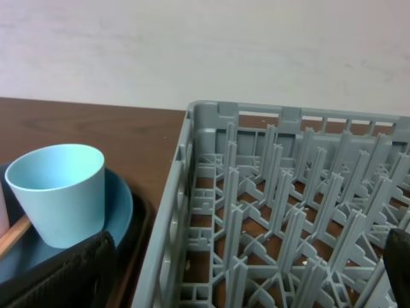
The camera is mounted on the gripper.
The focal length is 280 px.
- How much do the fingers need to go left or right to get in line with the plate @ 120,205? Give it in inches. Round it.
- left 5 inches
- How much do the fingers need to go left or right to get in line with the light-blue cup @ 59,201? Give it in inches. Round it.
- left 6 inches
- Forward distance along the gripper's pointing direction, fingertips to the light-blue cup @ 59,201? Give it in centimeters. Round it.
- roughly 12 centimeters
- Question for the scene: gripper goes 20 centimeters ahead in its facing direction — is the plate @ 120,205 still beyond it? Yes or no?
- no
